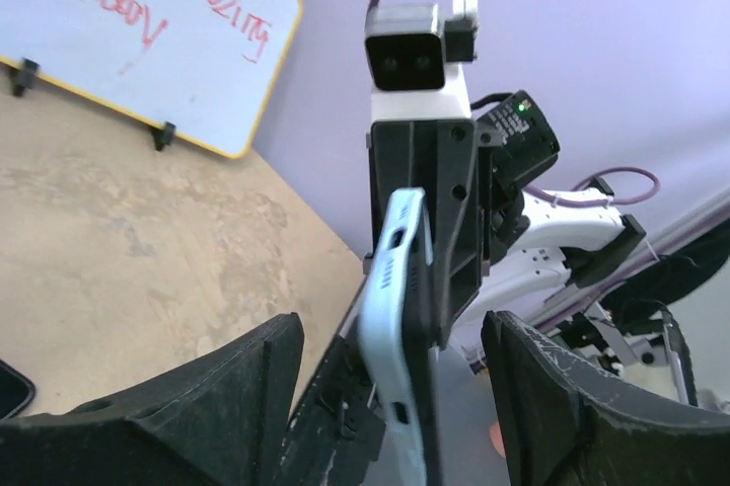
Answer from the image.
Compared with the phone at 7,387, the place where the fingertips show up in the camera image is higher.
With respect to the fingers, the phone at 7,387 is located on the left.
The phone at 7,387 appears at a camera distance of 30.8 cm.
